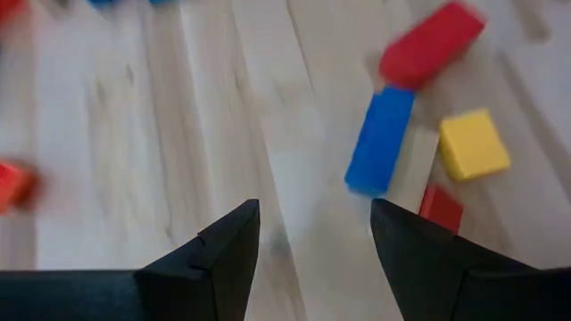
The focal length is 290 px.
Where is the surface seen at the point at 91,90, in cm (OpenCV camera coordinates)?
(-15.9, -5.9, 23.0)

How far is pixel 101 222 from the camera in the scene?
20.3cm

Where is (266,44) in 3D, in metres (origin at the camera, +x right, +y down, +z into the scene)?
(-0.017, -0.094, 0.227)

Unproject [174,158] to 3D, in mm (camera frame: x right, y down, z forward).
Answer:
(-83, -4, 210)

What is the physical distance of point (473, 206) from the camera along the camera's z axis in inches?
7.26

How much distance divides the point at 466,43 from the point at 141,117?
0.770 ft

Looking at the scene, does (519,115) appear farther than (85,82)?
No

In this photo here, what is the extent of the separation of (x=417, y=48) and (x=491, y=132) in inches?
2.69

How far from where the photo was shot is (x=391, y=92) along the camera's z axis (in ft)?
0.57

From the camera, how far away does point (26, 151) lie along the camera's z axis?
8.73 inches

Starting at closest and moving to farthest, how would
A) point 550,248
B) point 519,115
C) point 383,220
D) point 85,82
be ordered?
point 383,220 → point 550,248 → point 519,115 → point 85,82

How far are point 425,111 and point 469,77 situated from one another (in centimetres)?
4.3

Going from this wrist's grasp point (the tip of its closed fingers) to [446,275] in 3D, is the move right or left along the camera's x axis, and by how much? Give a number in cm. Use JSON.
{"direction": "right", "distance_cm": 2.5}

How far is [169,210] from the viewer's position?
20.1 centimetres

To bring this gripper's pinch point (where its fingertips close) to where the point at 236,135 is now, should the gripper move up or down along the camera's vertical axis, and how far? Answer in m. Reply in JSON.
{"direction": "up", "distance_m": 0.039}

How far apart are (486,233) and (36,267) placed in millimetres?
302

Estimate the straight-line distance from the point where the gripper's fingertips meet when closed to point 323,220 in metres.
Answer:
0.08

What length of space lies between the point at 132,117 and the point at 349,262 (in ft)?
0.63

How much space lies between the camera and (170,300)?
0.04 meters

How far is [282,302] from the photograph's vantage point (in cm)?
18.0

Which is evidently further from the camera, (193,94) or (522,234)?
(193,94)

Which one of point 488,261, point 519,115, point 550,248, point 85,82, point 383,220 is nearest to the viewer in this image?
point 488,261

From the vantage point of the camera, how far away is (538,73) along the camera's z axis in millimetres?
202

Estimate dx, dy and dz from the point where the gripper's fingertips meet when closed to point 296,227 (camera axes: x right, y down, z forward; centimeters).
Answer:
(-0.4, 2.3, 8.1)

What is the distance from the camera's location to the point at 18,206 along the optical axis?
21.1 cm

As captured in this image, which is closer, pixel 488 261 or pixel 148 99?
pixel 488 261

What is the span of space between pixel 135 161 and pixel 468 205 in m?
0.23
